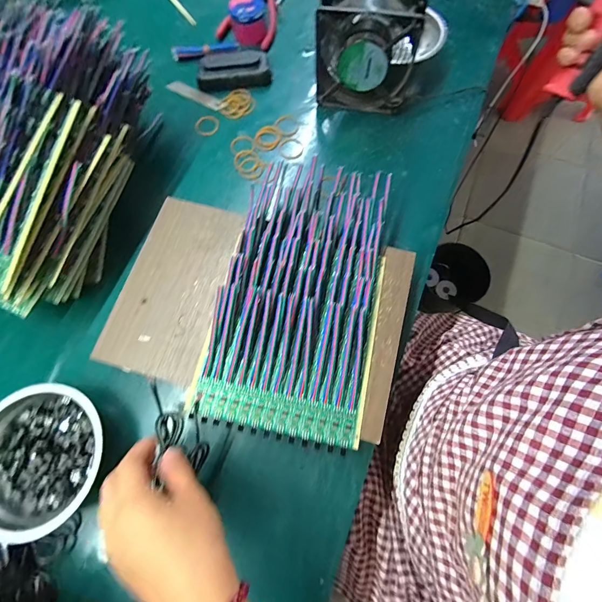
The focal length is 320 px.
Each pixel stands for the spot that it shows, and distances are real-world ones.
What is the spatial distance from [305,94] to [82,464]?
536 mm

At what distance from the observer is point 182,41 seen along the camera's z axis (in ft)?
1.679

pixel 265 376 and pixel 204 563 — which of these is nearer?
pixel 204 563

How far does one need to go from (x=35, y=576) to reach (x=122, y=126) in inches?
17.85

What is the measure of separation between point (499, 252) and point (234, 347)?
1.231 metres

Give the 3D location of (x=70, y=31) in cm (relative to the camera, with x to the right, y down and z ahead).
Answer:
(-21.6, -25.4, 29.8)

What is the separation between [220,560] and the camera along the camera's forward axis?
21.4cm

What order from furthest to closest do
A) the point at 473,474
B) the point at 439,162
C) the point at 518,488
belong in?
the point at 439,162
the point at 473,474
the point at 518,488

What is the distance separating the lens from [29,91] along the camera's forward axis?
294 mm

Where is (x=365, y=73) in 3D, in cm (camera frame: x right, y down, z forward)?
(8.1, -28.5, 39.8)

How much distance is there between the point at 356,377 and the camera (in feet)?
1.002

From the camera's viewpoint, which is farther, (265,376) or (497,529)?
(265,376)

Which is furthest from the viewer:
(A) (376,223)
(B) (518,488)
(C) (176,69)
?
(C) (176,69)

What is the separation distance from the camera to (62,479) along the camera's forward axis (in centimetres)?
30.8

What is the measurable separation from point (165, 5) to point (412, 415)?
74.6 cm

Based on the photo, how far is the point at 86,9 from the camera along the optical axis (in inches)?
12.14

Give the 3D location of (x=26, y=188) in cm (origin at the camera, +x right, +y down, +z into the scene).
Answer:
(-25.7, -10.5, 29.7)

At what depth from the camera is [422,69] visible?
1.529 ft

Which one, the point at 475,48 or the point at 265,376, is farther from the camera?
the point at 475,48

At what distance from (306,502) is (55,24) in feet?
1.631

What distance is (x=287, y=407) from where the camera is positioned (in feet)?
0.989

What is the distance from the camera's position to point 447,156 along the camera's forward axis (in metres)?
0.431

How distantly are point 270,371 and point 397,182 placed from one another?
0.289 metres
